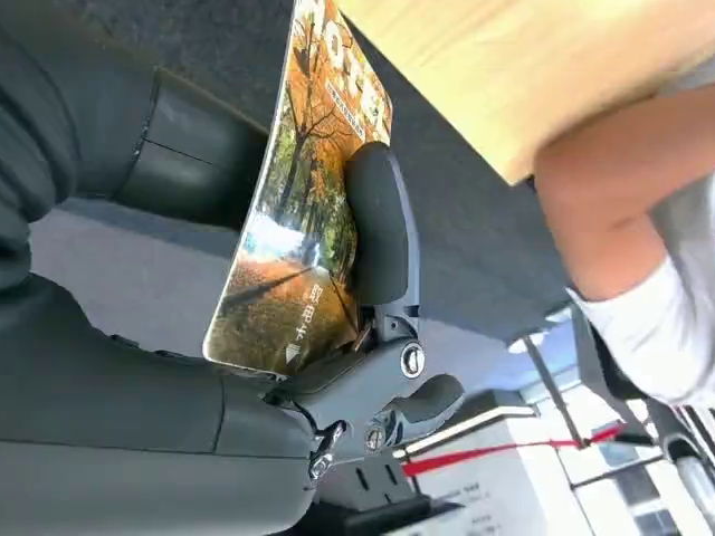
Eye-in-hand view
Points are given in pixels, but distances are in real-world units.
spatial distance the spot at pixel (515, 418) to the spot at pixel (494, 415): 0.28 m
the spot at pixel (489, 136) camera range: 0.44 m
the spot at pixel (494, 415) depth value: 4.94 m
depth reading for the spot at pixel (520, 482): 4.65 m
